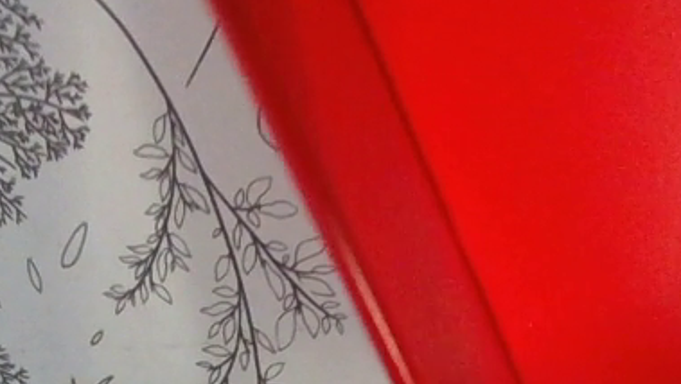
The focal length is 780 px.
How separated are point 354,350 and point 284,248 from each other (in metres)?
0.02

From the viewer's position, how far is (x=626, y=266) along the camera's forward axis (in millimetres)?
108

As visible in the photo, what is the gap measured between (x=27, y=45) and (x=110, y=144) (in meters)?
0.02

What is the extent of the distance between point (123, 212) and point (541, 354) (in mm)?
67

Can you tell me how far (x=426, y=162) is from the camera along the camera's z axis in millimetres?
110

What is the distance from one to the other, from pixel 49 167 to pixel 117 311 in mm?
26

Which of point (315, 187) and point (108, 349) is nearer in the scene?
point (315, 187)

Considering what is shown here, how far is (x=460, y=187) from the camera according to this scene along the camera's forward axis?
110mm

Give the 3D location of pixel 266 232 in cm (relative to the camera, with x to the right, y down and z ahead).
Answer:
(-1.1, 0.6, 11.8)

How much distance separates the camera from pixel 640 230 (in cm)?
10.7

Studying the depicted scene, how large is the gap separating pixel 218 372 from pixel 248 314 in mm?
12

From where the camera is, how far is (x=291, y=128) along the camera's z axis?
109mm

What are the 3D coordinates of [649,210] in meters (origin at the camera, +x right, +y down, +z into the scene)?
(0.042, 0.003, 0.106)

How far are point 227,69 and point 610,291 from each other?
0.207 ft

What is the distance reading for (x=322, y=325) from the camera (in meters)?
0.12

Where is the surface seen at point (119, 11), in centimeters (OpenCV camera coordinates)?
(-3.2, -2.6, 11.3)

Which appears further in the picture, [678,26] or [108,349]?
[108,349]

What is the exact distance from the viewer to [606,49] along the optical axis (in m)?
0.10

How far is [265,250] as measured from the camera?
11.9 centimetres

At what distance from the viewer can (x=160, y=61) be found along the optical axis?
11.4cm
